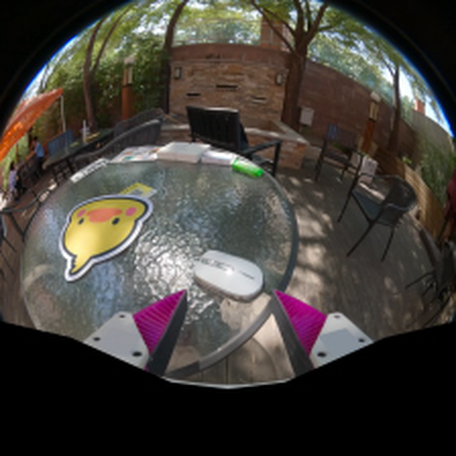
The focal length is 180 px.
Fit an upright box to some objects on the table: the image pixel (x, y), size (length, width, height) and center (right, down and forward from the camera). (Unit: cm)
- white computer mouse: [237, 277]; [9.2, 5.5, 2.0]; [0.1, 6.6, 24.0] cm

